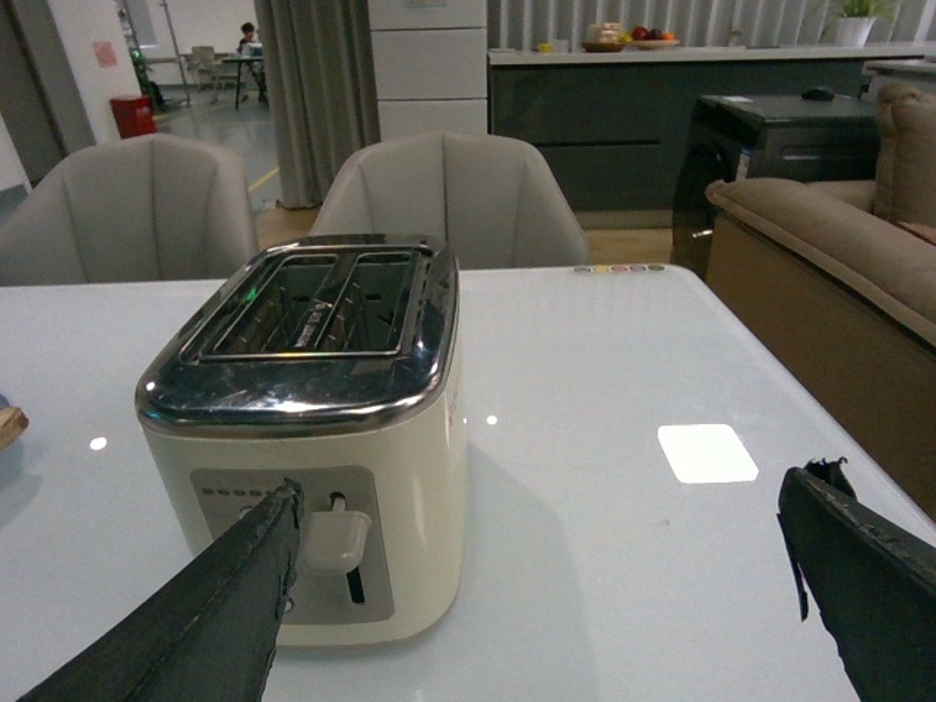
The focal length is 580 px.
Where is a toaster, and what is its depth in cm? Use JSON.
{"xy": [315, 424], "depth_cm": 24.6}
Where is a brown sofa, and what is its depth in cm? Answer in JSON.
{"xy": [834, 278], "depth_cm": 118.0}
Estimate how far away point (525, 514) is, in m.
0.452
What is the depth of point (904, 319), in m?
0.993
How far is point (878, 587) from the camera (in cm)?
7.7
